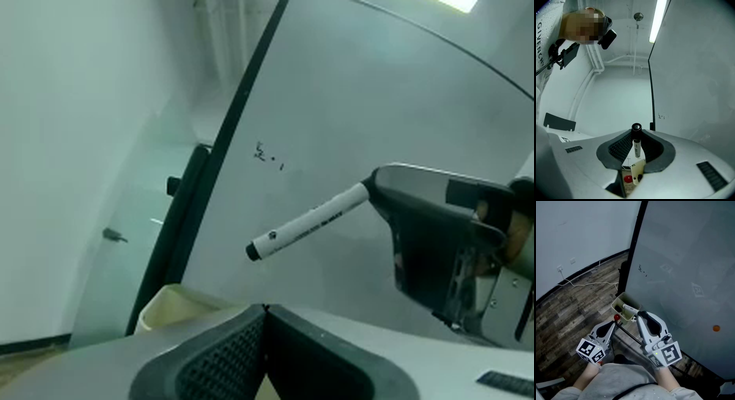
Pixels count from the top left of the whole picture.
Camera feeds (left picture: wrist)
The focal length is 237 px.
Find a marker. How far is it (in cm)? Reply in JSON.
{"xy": [311, 221], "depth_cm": 18.4}
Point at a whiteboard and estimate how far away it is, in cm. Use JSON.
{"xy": [391, 89], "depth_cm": 40.5}
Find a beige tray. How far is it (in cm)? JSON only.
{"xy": [174, 303], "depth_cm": 19.8}
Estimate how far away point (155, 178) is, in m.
2.219
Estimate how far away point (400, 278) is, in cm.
19.6
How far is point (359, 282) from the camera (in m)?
0.277
